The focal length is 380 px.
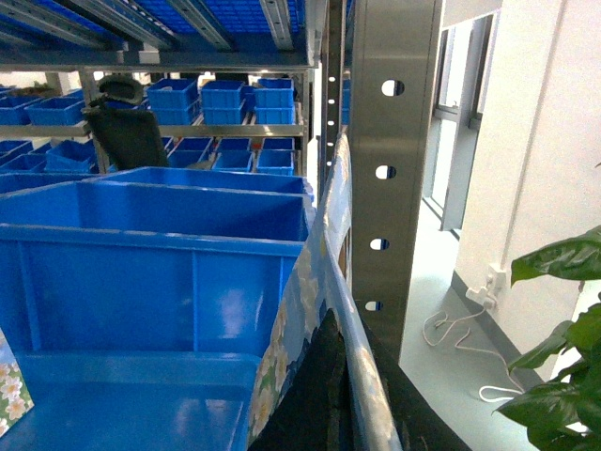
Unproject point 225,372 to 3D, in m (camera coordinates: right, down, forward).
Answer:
(-0.096, 0.165, 0.441)

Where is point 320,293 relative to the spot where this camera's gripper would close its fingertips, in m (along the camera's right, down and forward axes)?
(-0.005, -0.005, 0.006)

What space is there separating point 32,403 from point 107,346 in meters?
0.087

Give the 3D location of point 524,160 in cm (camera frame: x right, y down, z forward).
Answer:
(86.6, -28.7, 150.1)

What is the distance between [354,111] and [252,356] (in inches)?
12.90

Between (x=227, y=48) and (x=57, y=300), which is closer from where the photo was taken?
(x=57, y=300)

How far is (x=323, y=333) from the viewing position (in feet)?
0.268

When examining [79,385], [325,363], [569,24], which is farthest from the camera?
[569,24]

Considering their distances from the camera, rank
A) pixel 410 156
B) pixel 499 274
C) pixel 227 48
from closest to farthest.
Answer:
pixel 410 156 < pixel 227 48 < pixel 499 274

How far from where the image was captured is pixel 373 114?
21.9cm

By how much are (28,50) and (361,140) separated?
110.6 cm

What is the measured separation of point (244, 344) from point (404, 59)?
367mm

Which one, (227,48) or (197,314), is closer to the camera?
(197,314)

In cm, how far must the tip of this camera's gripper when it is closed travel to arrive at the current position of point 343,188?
6.3

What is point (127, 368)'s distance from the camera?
0.441m

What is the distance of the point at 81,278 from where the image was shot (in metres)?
0.429

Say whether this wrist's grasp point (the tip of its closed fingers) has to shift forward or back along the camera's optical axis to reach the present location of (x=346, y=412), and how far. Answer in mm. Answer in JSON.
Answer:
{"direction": "back", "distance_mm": 30}

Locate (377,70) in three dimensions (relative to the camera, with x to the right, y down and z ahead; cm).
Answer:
(3.9, -9.0, 20.9)

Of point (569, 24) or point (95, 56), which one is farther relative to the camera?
point (569, 24)

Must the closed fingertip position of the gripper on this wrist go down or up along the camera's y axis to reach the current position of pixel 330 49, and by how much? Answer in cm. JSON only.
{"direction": "up", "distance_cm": 42.0}

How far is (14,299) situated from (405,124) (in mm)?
473

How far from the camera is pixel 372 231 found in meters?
0.248

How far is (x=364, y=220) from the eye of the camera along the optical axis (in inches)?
9.66

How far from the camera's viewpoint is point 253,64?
38.49 inches

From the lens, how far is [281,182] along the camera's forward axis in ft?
3.487

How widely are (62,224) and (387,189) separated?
0.680 metres

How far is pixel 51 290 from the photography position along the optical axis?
17.01 inches
